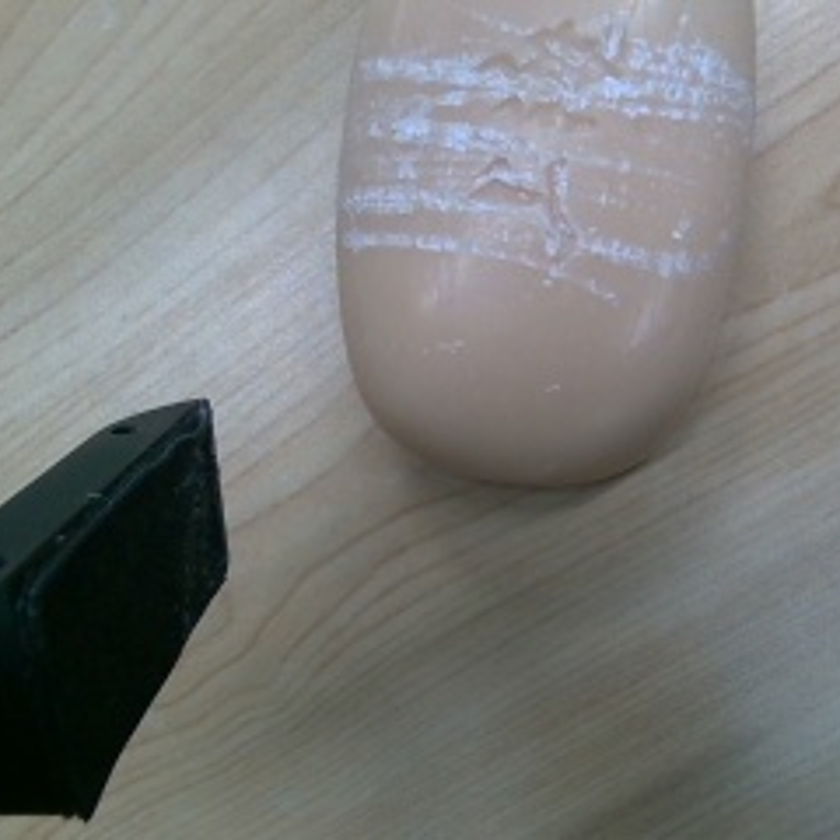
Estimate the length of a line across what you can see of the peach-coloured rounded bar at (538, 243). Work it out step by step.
Actual size ≈ 5.4 cm
Endpoints: (337, 243), (733, 243)
Apparent size = 733 - 337 = 396 px
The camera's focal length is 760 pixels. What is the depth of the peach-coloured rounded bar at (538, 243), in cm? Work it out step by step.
Depth = focal length · actual size / apparent size = 760 · 5.4 / 396 = 10.4 cm
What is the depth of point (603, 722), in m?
0.132
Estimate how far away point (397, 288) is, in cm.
10.3
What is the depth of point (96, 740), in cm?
6.8
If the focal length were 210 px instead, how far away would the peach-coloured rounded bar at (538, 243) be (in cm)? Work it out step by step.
Depth = focal length · actual size / apparent size = 210 · 5.4 / 396 = 2.9 cm
